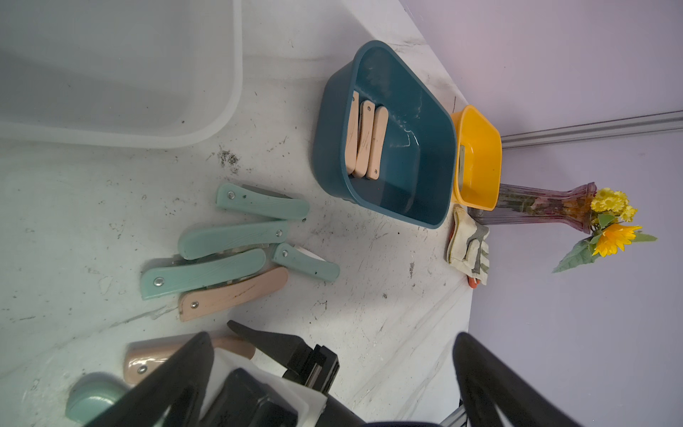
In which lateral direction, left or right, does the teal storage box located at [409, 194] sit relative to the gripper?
right
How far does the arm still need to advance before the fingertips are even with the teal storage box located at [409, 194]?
31.6 cm
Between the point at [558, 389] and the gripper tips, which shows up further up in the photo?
the gripper tips
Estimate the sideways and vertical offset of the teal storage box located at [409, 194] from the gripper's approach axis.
right by 12.6 cm, then down by 7.5 cm
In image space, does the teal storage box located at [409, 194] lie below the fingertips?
no
